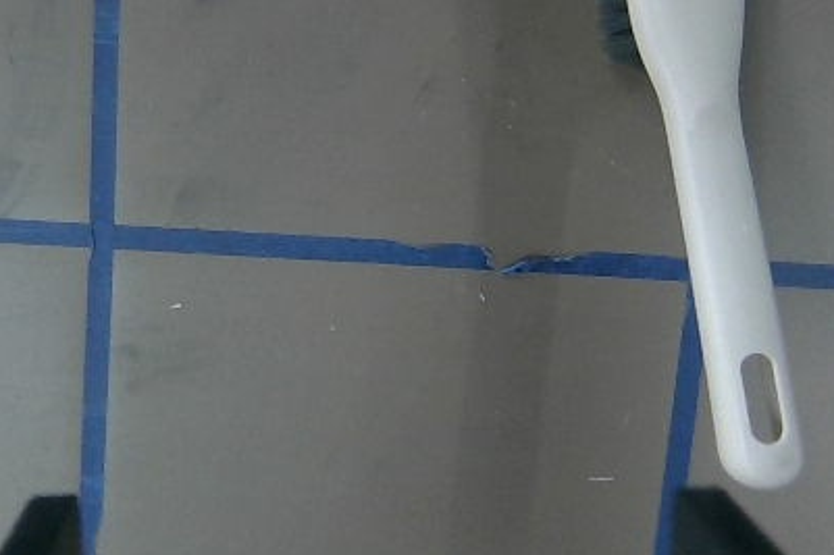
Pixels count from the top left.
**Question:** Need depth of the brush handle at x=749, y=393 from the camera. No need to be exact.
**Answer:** ~30 centimetres.

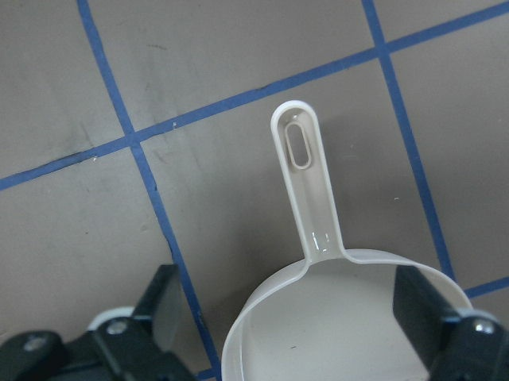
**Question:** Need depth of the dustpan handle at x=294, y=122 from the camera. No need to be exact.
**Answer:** ~33 centimetres.

